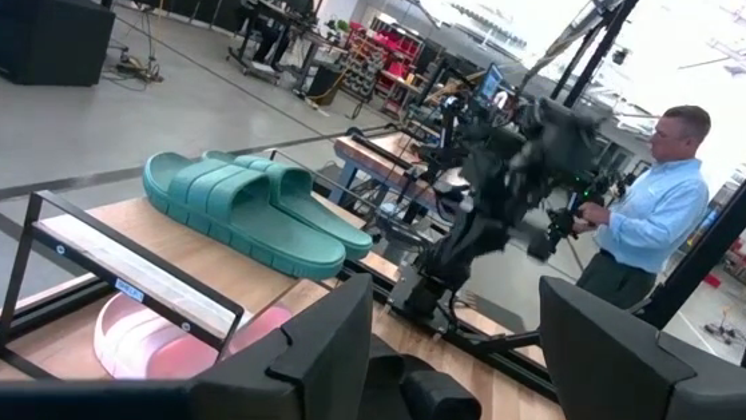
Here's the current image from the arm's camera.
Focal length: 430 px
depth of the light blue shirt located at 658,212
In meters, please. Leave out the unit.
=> 1.805
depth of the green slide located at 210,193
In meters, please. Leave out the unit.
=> 0.468
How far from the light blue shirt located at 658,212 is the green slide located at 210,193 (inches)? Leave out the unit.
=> 71.2
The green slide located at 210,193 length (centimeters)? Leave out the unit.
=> 25.2
